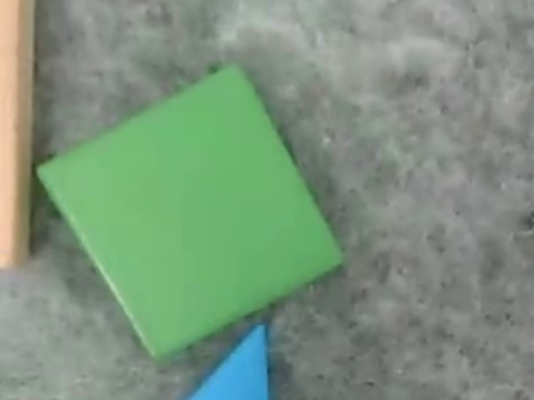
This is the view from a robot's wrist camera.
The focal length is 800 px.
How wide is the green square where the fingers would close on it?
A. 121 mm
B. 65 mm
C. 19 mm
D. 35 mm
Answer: D
